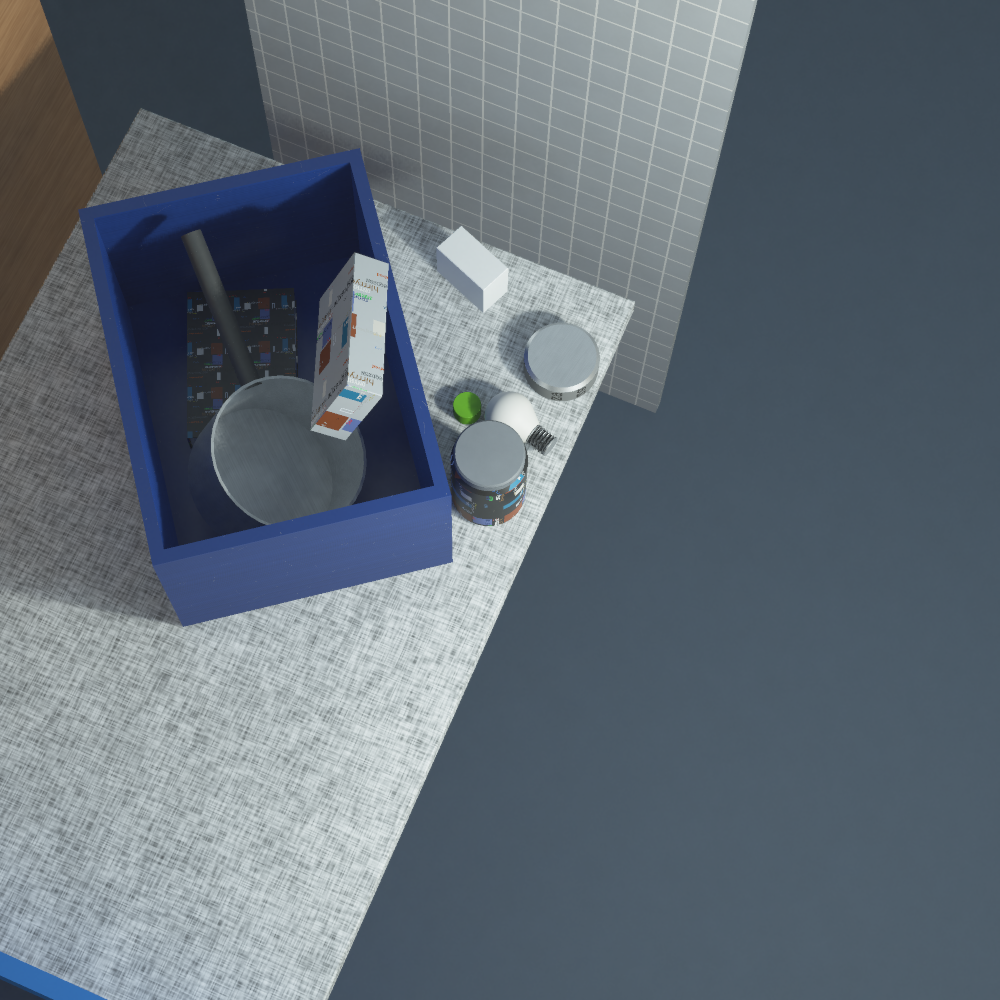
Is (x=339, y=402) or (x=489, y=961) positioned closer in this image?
(x=339, y=402)

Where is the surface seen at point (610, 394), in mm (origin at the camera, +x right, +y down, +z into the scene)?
(182, -173, 3268)

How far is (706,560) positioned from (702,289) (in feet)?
1.565

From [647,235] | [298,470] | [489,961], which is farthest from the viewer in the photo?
[489,961]

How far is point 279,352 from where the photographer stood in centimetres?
221.5

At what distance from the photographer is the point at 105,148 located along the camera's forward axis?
11.179 ft

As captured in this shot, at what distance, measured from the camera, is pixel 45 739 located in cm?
210.4

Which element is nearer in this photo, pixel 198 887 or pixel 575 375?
pixel 198 887

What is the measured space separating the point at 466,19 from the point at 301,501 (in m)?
0.658

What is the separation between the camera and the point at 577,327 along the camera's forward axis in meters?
2.233

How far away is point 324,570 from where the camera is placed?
2.088m

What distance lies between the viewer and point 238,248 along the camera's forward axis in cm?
220.5

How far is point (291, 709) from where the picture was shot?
211.8 cm

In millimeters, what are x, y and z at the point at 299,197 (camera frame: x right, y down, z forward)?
(-215, -324, 2132)

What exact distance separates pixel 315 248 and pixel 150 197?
0.239m

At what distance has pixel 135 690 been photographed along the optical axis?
2.123 meters

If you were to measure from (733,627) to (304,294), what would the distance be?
3.730ft
